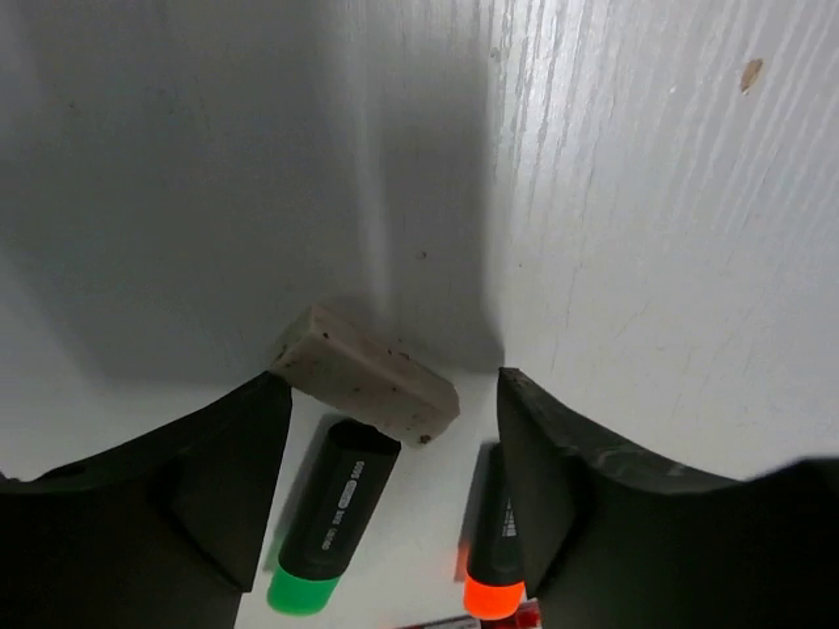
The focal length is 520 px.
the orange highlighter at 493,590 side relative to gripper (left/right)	Right.
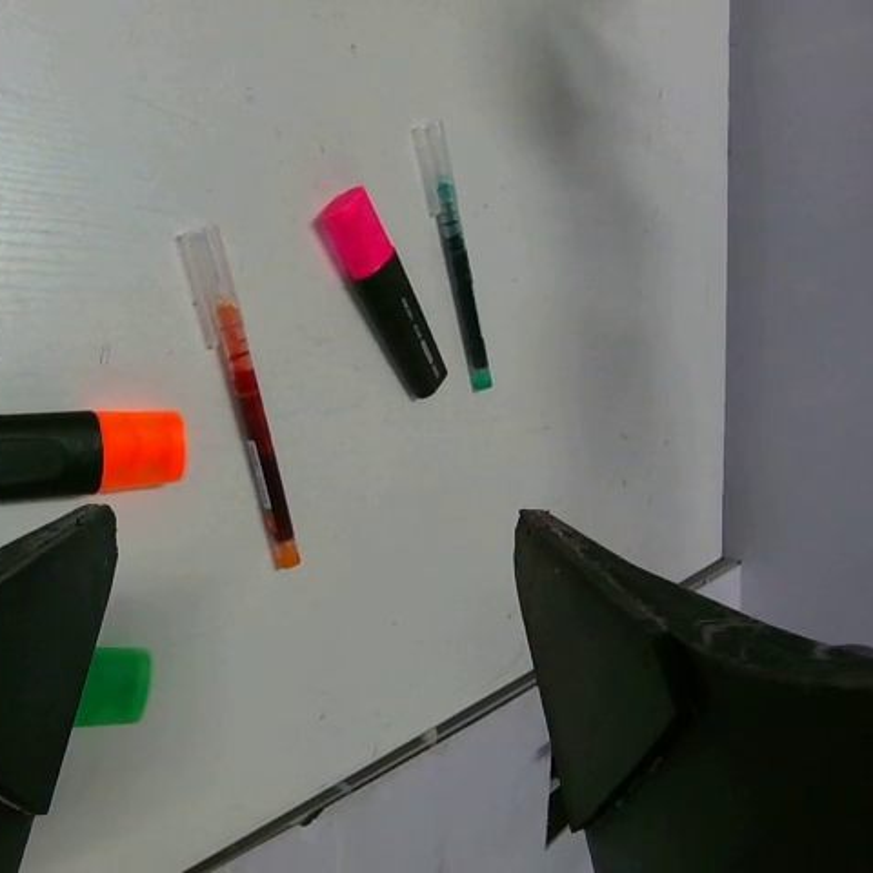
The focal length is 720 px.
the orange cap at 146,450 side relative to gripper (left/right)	Left.
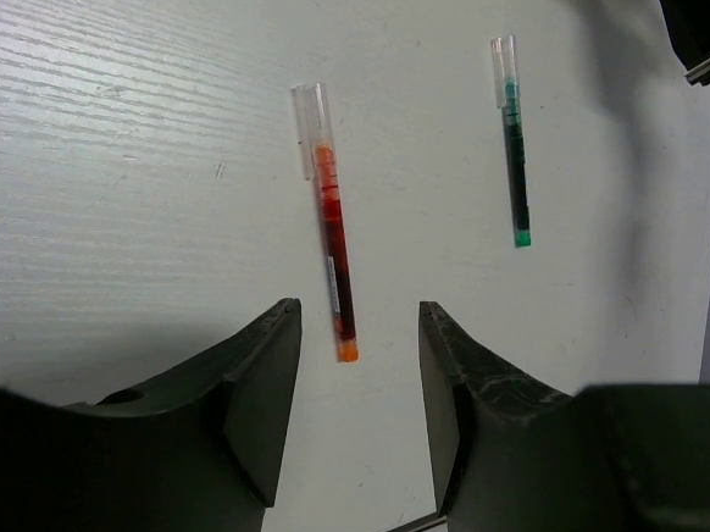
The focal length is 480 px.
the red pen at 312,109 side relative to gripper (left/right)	Left.
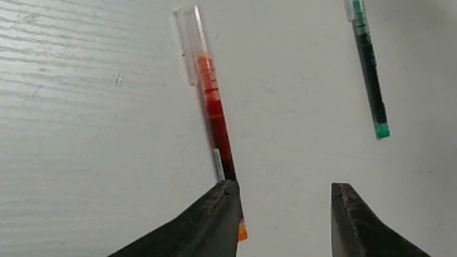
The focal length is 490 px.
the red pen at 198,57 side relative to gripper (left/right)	Left.
